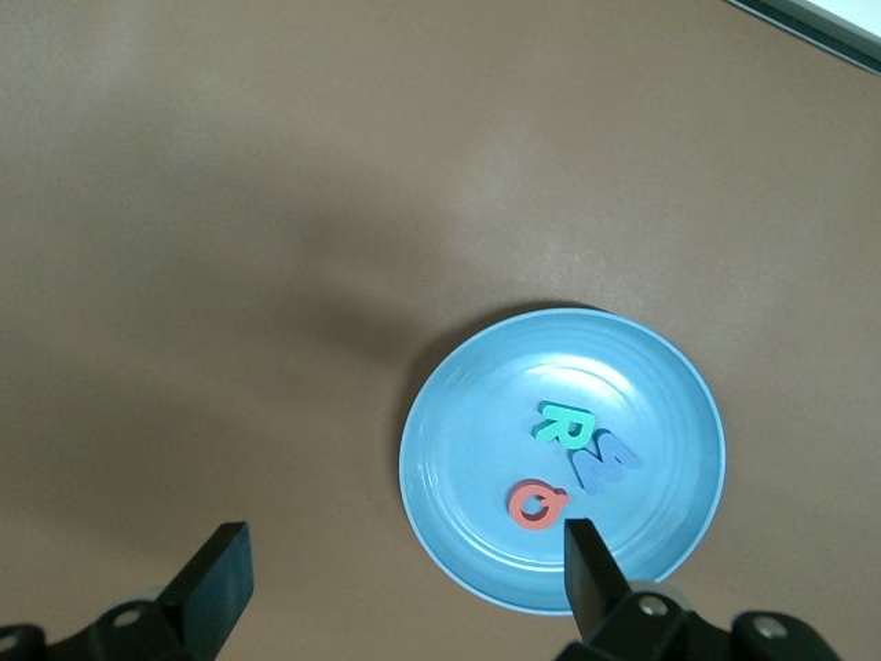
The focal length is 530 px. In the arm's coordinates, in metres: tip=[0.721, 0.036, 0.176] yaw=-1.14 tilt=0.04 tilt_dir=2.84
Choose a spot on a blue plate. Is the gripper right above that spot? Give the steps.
Blue plate: at (475, 400)
Where the gripper would land: (430, 394)
Offset right in the image ~ 0.027 m
Offset up in the image ~ -0.008 m
Image right, in the arm's axes = (cos(yaw), sin(yaw)) = (cos(-1.14), sin(-1.14)) = (0.418, -0.909)
Image up, in the arm's axes = (-sin(yaw), cos(yaw)) = (0.909, 0.418)
Move = offset right * image right + offset up * image up = 0.027 * (0.418, -0.909) + (-0.008) * (0.909, 0.418) = (0.004, -0.028) m
Target = tip + move = (0.721, 0.036) + (0.004, -0.028) = (0.725, 0.008) m
Distance to move = sqrt(0.004**2 + (-0.028)**2) = 0.028 m
Lined up (within 0.02 m)? 0.028 >= 0.02, so no
